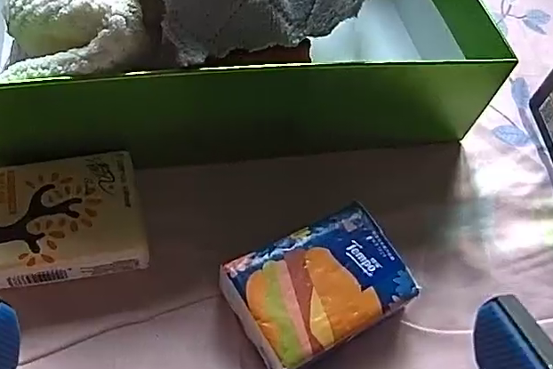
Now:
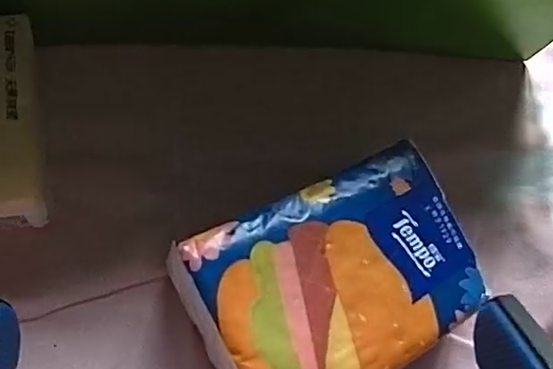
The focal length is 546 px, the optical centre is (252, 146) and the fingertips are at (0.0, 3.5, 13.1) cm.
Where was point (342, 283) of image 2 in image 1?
[316, 281]
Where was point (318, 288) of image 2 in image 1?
[302, 284]
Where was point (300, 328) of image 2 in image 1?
[293, 305]
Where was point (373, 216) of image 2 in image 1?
[333, 244]
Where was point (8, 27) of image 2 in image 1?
[118, 158]
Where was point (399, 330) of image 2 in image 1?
[354, 306]
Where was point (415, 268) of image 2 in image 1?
[362, 272]
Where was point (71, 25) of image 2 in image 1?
[153, 155]
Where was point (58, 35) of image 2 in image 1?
[147, 162]
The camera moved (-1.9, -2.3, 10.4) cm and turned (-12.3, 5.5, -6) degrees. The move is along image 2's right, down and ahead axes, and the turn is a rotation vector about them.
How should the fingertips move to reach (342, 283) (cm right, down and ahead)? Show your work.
In image 1: (316, 281)
Lens distortion: small
With the camera's turn undone = (316, 281) rotated by (12.3, -5.5, 6) degrees = (254, 164)
Disparity in y = 164 - 283 = -119 px
Pixels from centre = 164 - 146 = 18 px
Depth = (focal length × move down - pixels from centre × move ahead) / disparity = (546 × (-2.3) - 18 × 10.4) / (-119) = (-1255.8 - 187.2) / (-119) = -1443 / (-119) = 12.1 cm
Right of the camera ≈ 2.1 cm
Down from the camera ≈ 3.2 cm
From the fingertips = (right, down, depth) - fingertips = (2.1, 3.2, 12.1) - (0.0, 3.5, 13.1) = (2.1, -0.3, -1.0) cm
Is that point where the fingertips would close? maybe
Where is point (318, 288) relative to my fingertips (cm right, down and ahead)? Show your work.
In image 1: (302, 284)
Lens distortion: small
With the camera's turn undone = (302, 284) rotated by (12.3, -5.5, 6) degrees = (240, 165)
Disparity in y = 165 - 288 = -123 px
Pixels from centre = 165 - 146 = 19 px
Depth = (focal length × move down - pixels from centre × move ahead) / disparity = (546 × (-2.3) - 19 × 10.4) / (-123) = (-1255.8 - 197.6) / (-123) = -1453.4 / (-123) = 11.8 cm
Right of the camera = (x - centre x) × depth / focal length = (318 - 252) × 11.8 / 546 = 1.4 cm
Down from the camera = (y - centre y) × depth / focal length = (288 - 146) × 11.8 / 546 = 3.1 cm
From the fingertips = (right, down, depth) - fingertips = (1.4, 3.1, 11.8) - (0.0, 3.5, 13.1) = (1.4, -0.4, -1.3) cm
Is that point where the fingertips would close? yes
